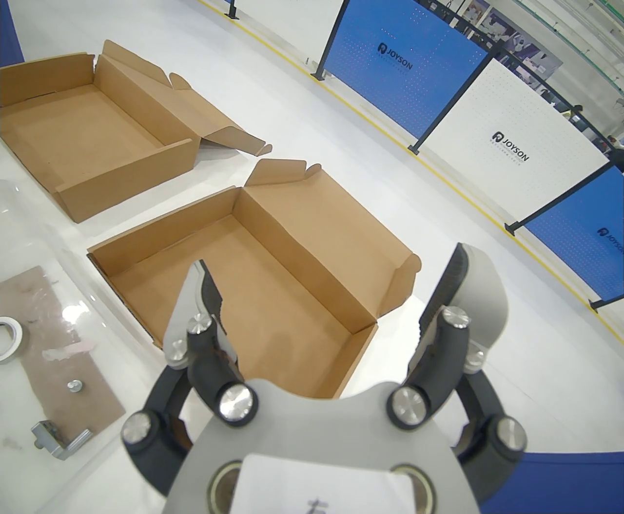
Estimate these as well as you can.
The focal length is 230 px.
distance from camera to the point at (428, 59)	234.8 cm.
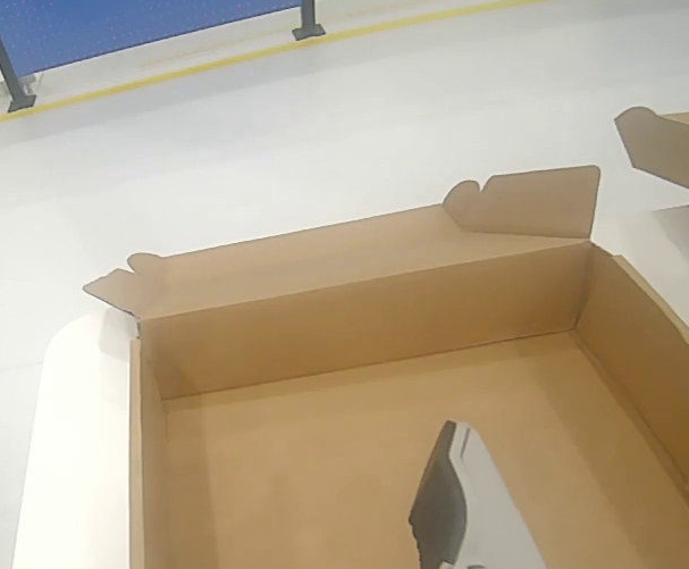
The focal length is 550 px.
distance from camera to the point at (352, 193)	202.2 cm.
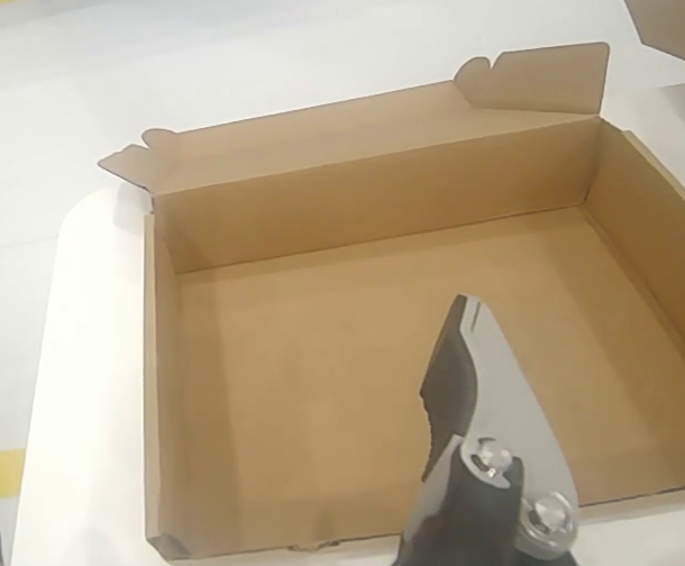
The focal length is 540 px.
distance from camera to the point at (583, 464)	32.3 cm.
